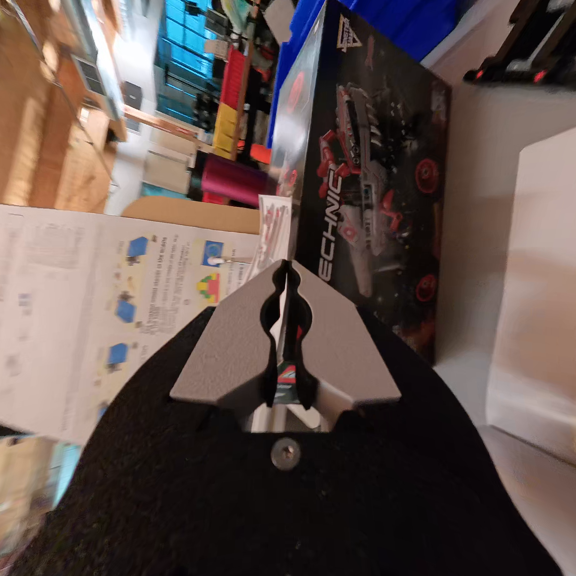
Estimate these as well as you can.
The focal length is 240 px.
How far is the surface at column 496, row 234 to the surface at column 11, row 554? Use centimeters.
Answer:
approx 848.5cm
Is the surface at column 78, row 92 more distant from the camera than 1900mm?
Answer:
Yep.
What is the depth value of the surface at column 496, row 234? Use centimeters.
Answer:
Depth: 17.8cm.
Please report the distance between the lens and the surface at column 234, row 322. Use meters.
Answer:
0.089m from the camera.
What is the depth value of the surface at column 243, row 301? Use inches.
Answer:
3.9in from the camera.
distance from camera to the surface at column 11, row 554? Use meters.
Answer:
Roughly 4.507m from the viewpoint.
